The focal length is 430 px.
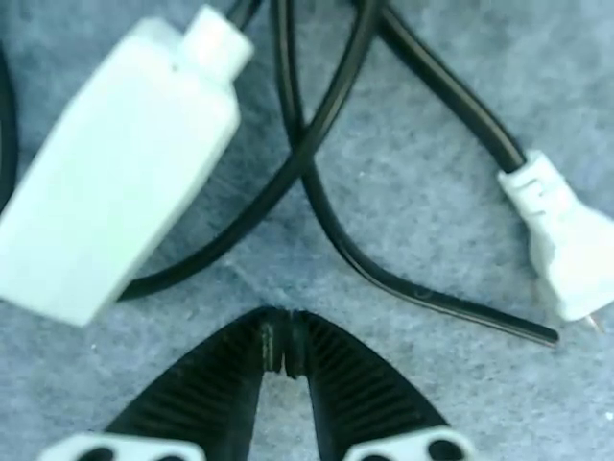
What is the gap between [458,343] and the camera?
0.137 m

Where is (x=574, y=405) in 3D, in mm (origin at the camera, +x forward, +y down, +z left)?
(147, 59, -85)

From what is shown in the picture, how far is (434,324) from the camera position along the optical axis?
134mm

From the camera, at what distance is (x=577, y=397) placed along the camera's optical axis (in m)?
0.146

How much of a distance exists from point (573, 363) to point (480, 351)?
0.030 meters

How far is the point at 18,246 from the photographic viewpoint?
0.317 ft

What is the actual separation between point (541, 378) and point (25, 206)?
6.05 inches

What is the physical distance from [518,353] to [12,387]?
171mm

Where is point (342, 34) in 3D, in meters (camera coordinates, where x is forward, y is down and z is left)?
(0.103, -0.047, -0.004)

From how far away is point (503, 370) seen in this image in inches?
5.56

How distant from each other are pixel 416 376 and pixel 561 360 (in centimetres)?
4.6

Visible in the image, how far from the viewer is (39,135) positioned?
112 mm

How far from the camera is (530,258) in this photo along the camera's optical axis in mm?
125

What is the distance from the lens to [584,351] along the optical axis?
0.136 metres

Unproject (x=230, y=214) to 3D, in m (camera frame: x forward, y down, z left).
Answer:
(0.127, -0.005, 0.028)

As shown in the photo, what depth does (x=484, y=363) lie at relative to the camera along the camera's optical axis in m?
0.140

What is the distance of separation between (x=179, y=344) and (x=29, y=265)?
54mm

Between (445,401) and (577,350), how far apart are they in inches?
1.77
